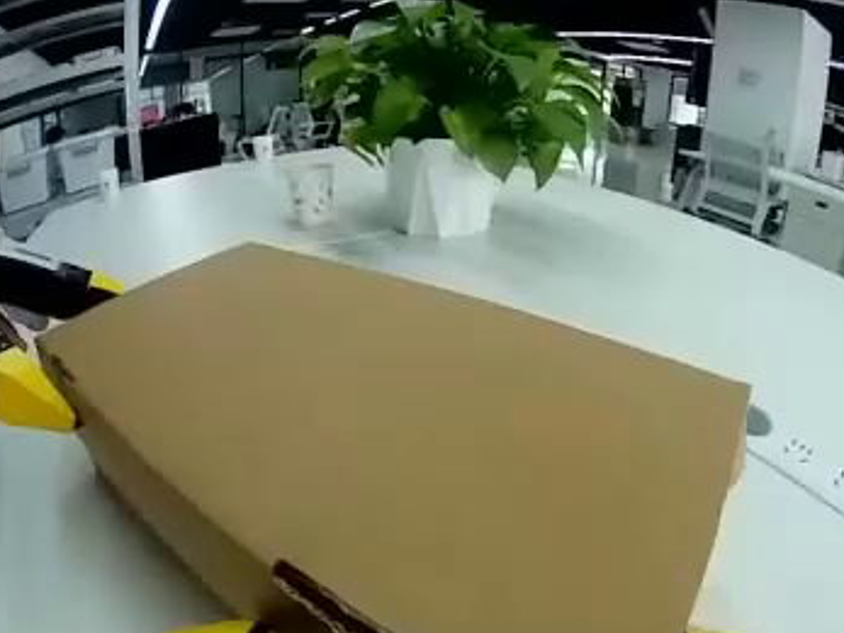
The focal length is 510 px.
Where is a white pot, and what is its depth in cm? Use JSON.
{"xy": [443, 191], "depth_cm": 59.3}
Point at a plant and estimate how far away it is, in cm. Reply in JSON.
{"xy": [431, 69], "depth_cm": 49.1}
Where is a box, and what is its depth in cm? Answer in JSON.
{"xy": [460, 495], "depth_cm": 11.9}
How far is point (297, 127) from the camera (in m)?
4.863
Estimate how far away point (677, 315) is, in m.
0.460
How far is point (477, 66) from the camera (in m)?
0.492
